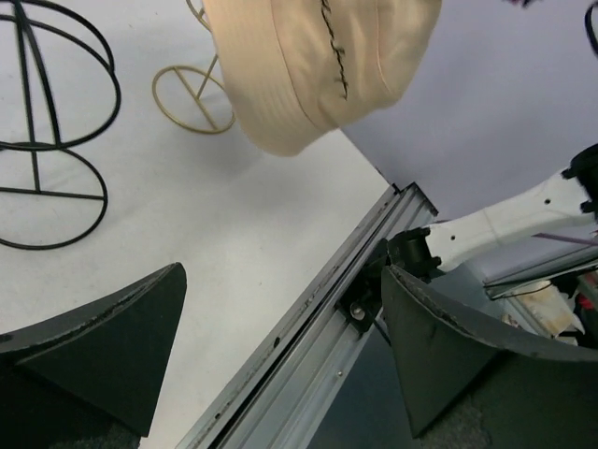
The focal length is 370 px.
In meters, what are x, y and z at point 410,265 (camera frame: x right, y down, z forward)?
(0.166, 0.053, 0.537)

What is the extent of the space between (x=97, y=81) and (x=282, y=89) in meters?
0.383

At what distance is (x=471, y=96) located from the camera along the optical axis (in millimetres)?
698

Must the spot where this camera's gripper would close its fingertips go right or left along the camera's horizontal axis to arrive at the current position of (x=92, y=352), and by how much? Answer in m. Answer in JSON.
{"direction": "left", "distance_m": 0.041}

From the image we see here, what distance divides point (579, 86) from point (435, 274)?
40.0 centimetres

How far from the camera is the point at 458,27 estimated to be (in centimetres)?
65.0

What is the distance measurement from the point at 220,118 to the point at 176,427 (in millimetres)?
470

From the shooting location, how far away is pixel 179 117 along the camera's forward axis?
58.6 cm

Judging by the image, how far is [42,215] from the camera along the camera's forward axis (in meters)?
0.420

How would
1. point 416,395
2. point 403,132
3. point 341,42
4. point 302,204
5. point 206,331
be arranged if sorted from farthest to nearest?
point 403,132, point 302,204, point 206,331, point 341,42, point 416,395

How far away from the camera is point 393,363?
0.601 meters

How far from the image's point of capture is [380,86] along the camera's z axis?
0.301 metres

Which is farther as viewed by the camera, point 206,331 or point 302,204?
point 302,204

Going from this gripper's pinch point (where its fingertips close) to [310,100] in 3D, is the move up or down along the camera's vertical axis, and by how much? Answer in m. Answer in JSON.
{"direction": "up", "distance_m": 0.124}

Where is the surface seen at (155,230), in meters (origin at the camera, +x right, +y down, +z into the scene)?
(-0.187, 0.002, 0.484)

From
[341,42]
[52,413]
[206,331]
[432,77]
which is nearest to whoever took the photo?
[52,413]

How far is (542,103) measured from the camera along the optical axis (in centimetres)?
63.9

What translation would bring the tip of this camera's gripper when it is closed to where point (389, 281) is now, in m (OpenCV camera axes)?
(0.040, 0.003, -0.010)

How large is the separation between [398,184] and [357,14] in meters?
0.637

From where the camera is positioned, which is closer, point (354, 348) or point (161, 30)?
point (354, 348)

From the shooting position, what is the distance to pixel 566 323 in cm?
91.2

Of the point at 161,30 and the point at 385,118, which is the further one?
the point at 385,118

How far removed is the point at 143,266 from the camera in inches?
17.96

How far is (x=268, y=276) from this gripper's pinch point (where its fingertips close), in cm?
40.2

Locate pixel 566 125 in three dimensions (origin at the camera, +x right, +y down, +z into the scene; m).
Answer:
(0.473, -0.180, 0.637)

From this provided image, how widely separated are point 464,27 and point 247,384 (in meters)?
0.685

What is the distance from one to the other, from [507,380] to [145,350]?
0.096 m
